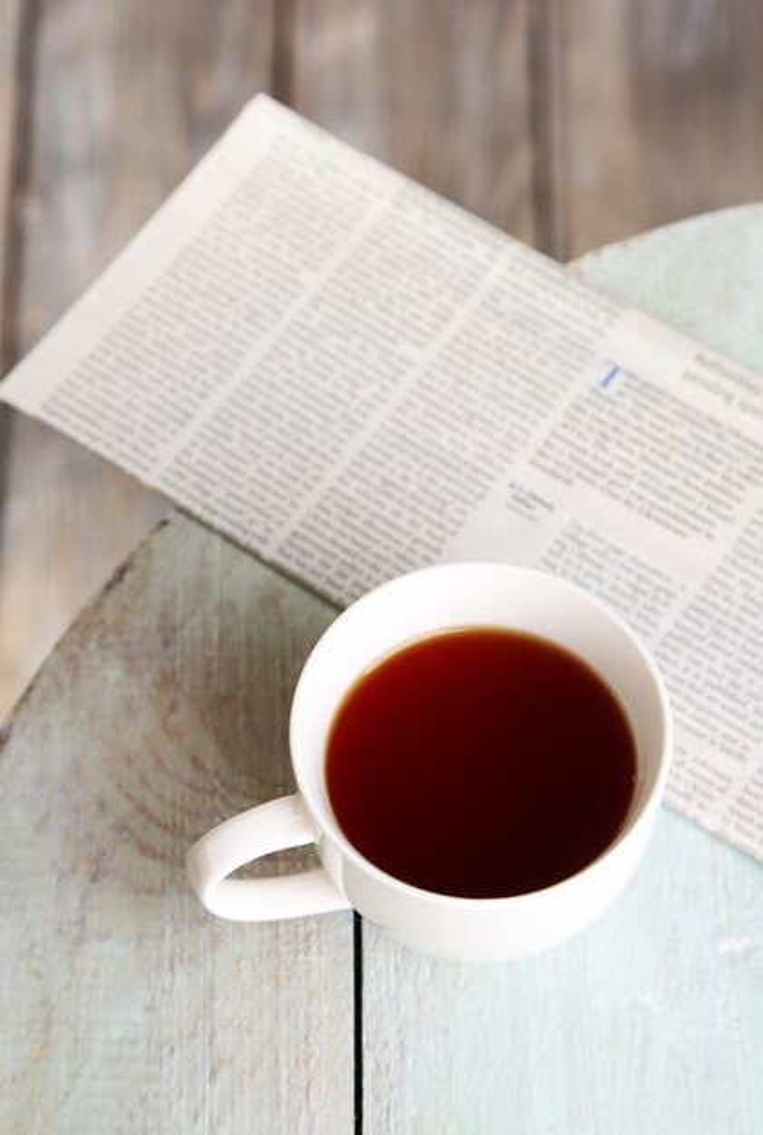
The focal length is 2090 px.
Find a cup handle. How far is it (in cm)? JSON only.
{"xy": [256, 845], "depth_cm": 48.9}
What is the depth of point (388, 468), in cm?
59.7
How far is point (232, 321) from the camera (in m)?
0.626
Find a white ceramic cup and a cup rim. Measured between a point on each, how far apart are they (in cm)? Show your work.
White ceramic cup: at (338, 853), depth ~ 48.3 cm
Cup rim: at (533, 894), depth ~ 47.2 cm
Offset across the image ~ 4.5 cm
Depth offset = 48.3 - 47.2 = 1.1 cm
Distance = sqrt(offset across the image**2 + depth offset**2) = sqrt(4.5**2 + 1.1**2) = 4.6 cm
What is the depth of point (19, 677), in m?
0.582
